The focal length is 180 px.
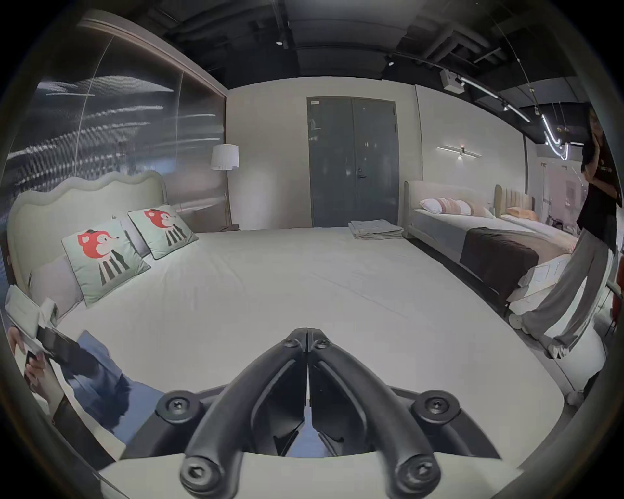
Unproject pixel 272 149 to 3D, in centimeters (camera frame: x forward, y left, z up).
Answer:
(257.8, 62.2, 157.9)

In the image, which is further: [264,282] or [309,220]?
[309,220]

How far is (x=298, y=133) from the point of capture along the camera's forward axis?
2487 millimetres

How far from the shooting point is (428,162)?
8.150ft

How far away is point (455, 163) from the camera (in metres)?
2.42

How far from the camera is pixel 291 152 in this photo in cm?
259.3

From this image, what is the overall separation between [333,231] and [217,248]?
738 millimetres

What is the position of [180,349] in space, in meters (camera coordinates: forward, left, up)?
(0.308, 0.298, -0.224)

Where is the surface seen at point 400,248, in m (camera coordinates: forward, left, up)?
(0.880, -0.452, 0.012)

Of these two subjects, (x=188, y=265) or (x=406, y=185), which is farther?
(x=406, y=185)

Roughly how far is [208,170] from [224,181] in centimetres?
47.7

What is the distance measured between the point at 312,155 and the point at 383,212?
1461 millimetres

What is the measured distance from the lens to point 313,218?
2.93 metres

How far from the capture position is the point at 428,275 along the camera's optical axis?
59.3 cm

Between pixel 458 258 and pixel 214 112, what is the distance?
3.75m

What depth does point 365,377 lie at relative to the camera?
61 mm

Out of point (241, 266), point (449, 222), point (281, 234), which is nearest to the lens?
point (241, 266)

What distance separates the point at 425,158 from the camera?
2.47 m

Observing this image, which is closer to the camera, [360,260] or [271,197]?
[360,260]

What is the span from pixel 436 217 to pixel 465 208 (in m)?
0.86

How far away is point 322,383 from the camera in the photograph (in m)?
0.07

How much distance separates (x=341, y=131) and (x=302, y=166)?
84.1 centimetres

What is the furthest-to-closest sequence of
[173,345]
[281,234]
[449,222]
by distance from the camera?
[449,222], [281,234], [173,345]
